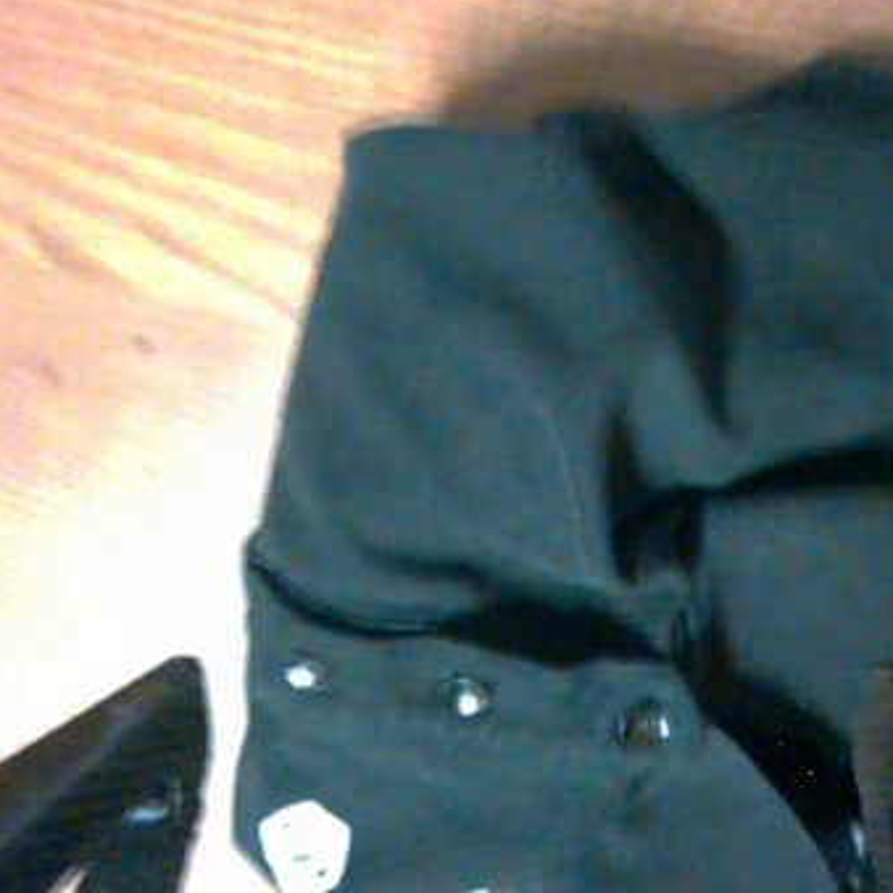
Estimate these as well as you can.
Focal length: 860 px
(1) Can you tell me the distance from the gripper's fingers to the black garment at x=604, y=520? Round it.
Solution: around 4 in
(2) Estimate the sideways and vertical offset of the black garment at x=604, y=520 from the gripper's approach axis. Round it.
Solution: right 1 in, down 1 in
